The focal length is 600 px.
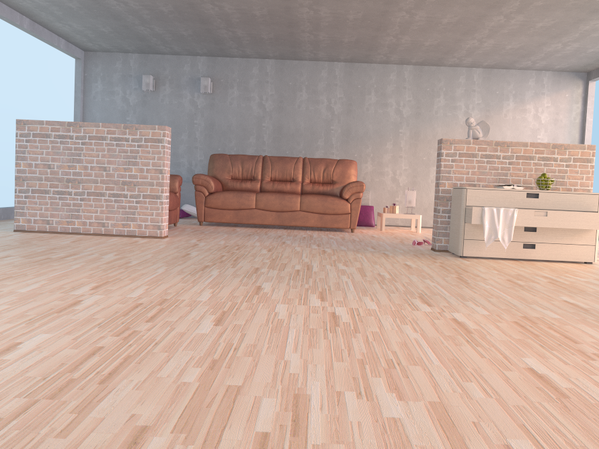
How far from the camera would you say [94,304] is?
2573 mm

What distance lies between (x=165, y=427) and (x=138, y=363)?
0.49 m

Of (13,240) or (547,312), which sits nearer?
(547,312)

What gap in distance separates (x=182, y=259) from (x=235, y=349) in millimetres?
2326

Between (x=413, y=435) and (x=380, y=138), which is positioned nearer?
(x=413, y=435)

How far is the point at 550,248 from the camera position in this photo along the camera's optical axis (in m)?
5.08

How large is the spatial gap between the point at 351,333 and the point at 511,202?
3.28m

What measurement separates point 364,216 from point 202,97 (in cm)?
307

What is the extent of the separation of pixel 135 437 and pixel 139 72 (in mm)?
8630

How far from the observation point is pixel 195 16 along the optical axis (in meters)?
6.93

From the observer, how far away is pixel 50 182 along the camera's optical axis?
5.61 m

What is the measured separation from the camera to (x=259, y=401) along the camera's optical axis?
1513mm

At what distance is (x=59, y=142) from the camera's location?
18.3 feet

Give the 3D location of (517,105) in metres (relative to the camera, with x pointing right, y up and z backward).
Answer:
(3.33, 1.81, -9.04)

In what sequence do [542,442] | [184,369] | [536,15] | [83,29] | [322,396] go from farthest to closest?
[83,29]
[536,15]
[184,369]
[322,396]
[542,442]

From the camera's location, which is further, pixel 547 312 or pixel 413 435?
pixel 547 312

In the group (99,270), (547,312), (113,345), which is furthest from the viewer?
(99,270)

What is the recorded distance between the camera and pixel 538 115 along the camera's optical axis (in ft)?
29.7

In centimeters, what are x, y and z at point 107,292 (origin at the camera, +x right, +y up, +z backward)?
(-92, -32, -287)

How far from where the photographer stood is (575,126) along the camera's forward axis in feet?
29.7

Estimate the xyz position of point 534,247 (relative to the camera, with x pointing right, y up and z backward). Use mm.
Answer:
(2017, -199, -5113)

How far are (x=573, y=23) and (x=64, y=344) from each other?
646cm

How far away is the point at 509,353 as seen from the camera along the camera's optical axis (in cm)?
208
